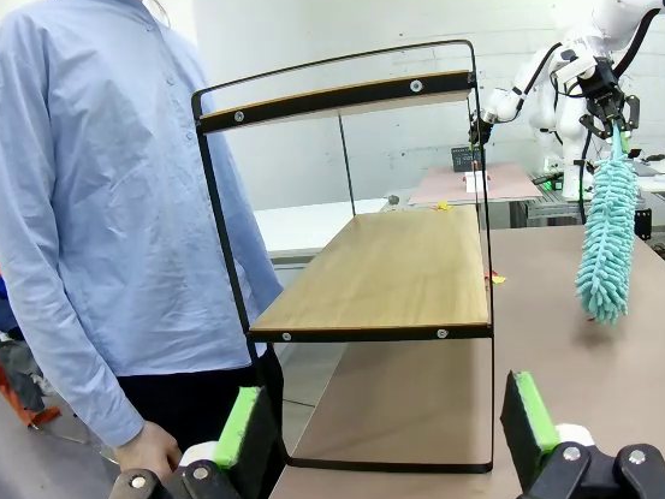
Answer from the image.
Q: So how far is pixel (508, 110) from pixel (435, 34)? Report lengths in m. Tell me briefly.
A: Pixel (508, 110) and pixel (435, 34) sit about 1.65 meters from each other.
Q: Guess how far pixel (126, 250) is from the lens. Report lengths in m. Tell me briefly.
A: The depth at pixel (126, 250) is 0.50 meters.
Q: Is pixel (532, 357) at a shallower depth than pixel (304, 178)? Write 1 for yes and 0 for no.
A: 1
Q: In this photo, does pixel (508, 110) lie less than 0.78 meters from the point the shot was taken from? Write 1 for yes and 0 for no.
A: 0
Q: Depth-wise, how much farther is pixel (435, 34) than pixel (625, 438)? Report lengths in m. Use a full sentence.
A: The camera's distance to pixel (435, 34) is greater than its distance to pixel (625, 438) by 2.70 meters.
